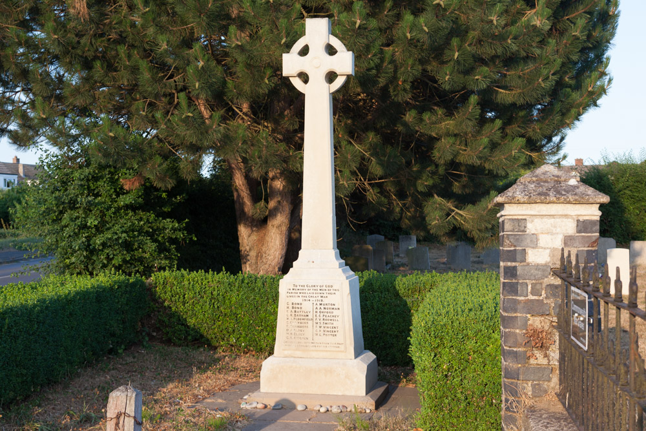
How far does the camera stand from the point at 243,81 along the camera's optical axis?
24.1 feet

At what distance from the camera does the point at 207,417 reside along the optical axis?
16.4 ft

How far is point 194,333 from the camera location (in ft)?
25.1

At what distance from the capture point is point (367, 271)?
7.91m

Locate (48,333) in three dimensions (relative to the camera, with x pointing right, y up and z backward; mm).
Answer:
(-2757, -1188, -5754)

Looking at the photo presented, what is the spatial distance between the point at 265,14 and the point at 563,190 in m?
4.50

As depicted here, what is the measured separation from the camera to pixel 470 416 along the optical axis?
4.43 meters

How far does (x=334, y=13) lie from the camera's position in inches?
285

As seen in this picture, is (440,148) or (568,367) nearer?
(568,367)

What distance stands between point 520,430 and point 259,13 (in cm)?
542

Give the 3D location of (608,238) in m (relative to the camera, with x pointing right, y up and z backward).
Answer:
(8.47, -0.67, -16.95)

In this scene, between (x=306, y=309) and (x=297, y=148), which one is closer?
(x=306, y=309)

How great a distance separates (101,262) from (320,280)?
3.90 metres

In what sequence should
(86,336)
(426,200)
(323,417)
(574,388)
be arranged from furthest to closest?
(426,200)
(86,336)
(323,417)
(574,388)

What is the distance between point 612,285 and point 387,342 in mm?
3104

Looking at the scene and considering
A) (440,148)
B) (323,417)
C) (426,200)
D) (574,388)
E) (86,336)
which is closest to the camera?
(574,388)

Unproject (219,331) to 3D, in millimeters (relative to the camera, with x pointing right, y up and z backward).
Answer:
(-1364, -1530, -7531)

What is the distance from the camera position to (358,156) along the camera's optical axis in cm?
786

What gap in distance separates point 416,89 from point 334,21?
276 cm

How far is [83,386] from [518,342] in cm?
441

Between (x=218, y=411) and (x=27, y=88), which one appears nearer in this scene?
(x=218, y=411)

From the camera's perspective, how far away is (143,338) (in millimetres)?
7836

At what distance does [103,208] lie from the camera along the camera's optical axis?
8.27m
